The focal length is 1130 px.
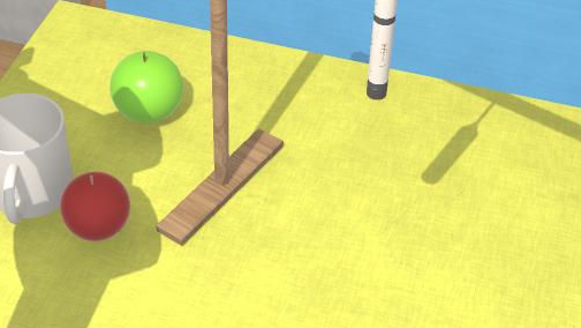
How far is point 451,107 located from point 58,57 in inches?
16.65

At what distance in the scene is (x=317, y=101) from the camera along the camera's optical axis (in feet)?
3.850

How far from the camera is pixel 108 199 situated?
99.7 cm

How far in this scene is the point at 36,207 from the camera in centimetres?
104.0

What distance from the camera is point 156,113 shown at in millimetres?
1110

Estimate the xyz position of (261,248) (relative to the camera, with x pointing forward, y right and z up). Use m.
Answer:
(1.032, -0.027, -0.077)

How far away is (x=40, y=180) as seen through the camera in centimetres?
102.0

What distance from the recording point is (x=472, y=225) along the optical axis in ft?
3.478

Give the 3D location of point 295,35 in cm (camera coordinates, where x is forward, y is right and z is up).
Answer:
(140.5, 0.7, 16.0)

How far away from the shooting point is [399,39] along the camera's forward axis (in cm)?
136.4

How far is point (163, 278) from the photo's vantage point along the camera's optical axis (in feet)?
3.295
